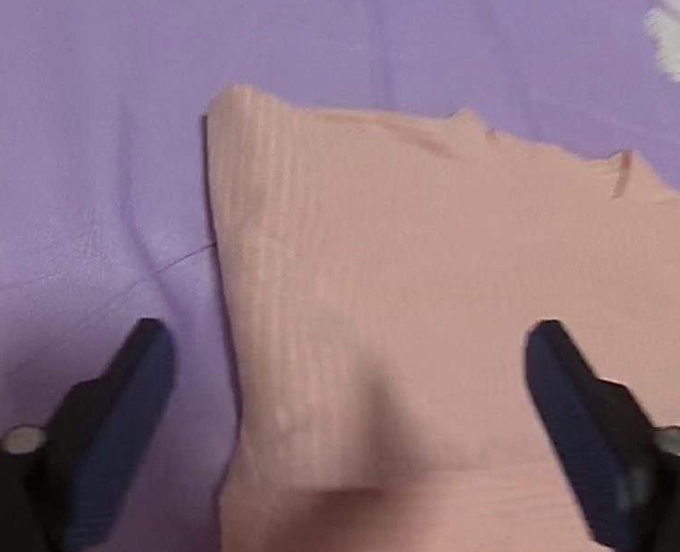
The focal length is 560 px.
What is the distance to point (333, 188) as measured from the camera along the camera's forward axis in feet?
0.72

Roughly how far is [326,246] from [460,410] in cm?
8.3

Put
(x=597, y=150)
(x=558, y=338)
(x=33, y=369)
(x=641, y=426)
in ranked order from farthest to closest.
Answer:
1. (x=597, y=150)
2. (x=33, y=369)
3. (x=558, y=338)
4. (x=641, y=426)

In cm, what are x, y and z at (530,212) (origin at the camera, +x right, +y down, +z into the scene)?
(9.5, -3.0, 26.9)

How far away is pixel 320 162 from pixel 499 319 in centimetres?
10.3

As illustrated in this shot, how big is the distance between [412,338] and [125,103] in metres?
0.16

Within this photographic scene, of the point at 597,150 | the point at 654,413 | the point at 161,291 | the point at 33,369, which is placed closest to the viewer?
the point at 33,369

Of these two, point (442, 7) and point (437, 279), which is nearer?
point (437, 279)

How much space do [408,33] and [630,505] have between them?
295 millimetres

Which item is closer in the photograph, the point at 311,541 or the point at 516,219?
the point at 311,541

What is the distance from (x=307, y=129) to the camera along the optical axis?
21.7cm

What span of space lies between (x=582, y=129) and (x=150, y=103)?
0.26 m

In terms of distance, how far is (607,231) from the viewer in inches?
11.15

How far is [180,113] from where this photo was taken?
23.2 centimetres

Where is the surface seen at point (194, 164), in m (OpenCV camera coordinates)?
(-0.061, -0.045, 0.225)

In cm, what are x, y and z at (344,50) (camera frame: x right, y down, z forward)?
(0.2, -12.0, 28.2)

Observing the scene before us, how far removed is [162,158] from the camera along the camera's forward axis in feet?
0.72

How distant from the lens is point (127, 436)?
90 millimetres

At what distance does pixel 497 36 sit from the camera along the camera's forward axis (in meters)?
0.33

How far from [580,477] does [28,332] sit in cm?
17.4

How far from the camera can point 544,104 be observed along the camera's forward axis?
31.9 cm

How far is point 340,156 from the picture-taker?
0.769ft

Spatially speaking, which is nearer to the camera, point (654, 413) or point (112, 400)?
point (112, 400)
